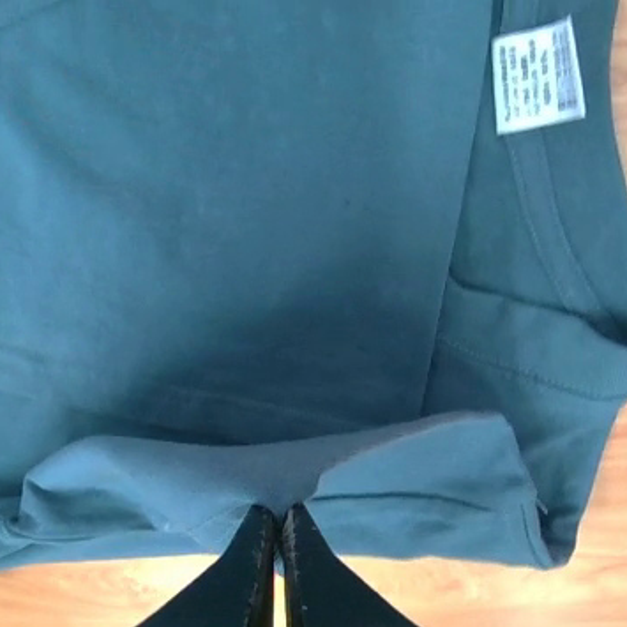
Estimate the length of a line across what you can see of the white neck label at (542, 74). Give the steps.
Actual size ≈ 2.4 cm
Edges: (494, 83), (577, 69)
Size in the image = sqrt((577 - 494)^2 + (83 - 69)^2) = 84 px
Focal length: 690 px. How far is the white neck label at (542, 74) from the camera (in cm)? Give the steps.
Distance = focal length * actual size / size in the image = 690 * 2.4 / 84 = 19.7 cm
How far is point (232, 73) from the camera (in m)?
0.220
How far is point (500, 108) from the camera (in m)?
0.208
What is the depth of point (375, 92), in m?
0.215
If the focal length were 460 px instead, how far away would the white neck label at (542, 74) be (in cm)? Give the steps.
Distance = focal length * actual size / size in the image = 460 * 2.4 / 84 = 13.1 cm
